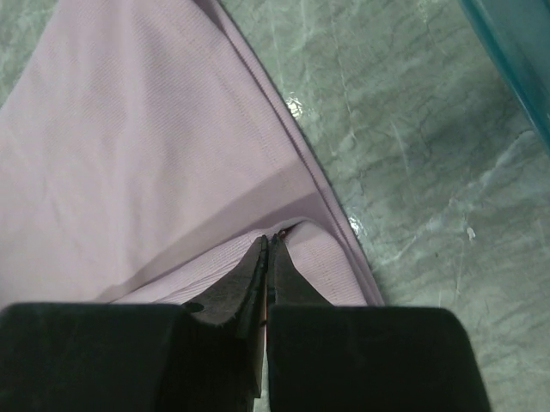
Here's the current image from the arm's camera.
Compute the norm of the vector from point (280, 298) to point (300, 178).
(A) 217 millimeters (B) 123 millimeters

B

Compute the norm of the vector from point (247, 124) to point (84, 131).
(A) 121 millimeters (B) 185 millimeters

A

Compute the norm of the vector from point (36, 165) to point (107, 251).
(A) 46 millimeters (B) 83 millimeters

B

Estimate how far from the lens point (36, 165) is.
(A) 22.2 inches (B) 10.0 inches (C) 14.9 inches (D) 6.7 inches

B

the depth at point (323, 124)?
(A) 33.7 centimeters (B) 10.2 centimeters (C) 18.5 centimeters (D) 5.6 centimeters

C

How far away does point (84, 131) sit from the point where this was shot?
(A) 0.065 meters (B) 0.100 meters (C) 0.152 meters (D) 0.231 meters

D

